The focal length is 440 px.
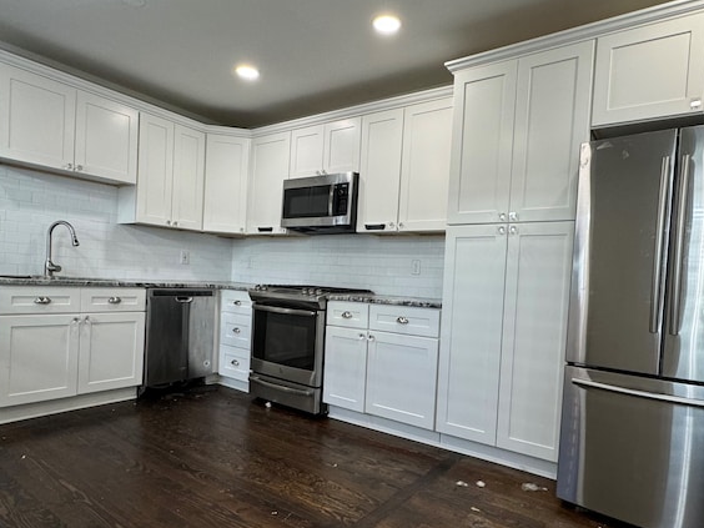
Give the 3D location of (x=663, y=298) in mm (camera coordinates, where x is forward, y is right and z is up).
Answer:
(1768, 1304, -146)

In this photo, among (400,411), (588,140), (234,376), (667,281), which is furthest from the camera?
(234,376)

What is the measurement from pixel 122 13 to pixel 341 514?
296 cm

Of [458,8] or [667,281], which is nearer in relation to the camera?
[667,281]

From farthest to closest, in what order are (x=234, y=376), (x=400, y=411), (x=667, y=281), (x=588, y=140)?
(x=234, y=376) > (x=400, y=411) > (x=588, y=140) > (x=667, y=281)

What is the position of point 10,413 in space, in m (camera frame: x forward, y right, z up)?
(2.79, -2.12, -0.93)

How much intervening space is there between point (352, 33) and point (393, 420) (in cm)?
244

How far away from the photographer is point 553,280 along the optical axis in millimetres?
2229

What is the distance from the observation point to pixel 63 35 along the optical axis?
2.95 meters

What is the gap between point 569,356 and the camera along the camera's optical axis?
2001 mm

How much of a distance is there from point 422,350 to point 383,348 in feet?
0.93

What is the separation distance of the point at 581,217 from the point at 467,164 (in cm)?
78

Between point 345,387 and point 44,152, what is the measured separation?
8.59 ft

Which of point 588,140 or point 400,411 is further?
point 400,411

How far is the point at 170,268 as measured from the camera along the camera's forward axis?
4.17 m

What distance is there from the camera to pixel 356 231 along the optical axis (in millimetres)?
3390

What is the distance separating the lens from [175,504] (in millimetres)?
1902

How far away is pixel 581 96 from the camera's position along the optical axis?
2172mm

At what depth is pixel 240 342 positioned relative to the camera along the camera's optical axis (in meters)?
3.72

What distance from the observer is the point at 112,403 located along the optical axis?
326cm

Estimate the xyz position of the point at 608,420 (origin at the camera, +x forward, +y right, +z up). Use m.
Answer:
(1.88, 1.14, -0.69)

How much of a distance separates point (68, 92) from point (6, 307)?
155 centimetres
